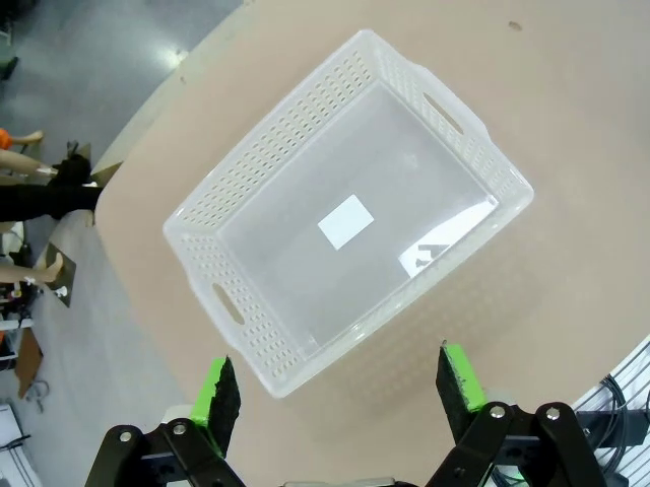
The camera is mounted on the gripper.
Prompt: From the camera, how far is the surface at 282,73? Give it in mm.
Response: It's roughly 399 millimeters from the lens.

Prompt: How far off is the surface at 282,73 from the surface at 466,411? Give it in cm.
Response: It's about 41 centimeters.

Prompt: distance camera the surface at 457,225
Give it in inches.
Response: It's 13 inches away.

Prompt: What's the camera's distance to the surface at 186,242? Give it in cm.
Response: The depth is 37 centimeters.

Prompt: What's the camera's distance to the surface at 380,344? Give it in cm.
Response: Maybe 36 centimeters.

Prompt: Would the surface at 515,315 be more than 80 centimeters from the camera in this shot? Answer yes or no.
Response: No

